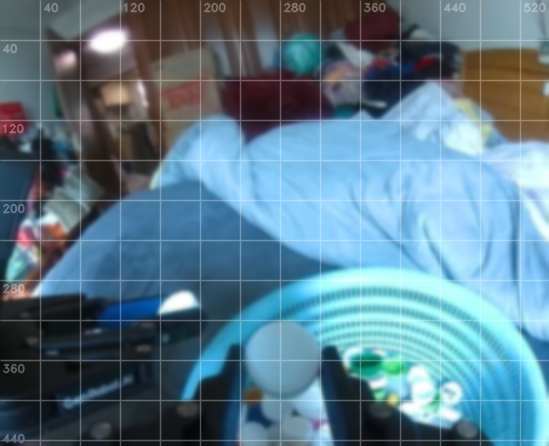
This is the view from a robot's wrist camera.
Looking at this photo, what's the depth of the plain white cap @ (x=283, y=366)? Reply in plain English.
10 cm or so.
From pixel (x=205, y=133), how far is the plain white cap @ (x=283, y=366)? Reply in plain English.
Roughly 118 cm in a straight line.
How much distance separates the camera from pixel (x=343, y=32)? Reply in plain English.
It's about 165 cm away.
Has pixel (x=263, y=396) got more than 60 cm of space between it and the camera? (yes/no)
No
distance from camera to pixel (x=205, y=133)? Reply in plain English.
It's about 116 cm away.
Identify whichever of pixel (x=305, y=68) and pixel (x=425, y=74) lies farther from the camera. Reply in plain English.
Looks like pixel (x=305, y=68).
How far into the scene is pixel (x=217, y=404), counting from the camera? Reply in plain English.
I'd estimate 7 cm.
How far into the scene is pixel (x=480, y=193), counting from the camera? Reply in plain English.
Roughly 47 cm.
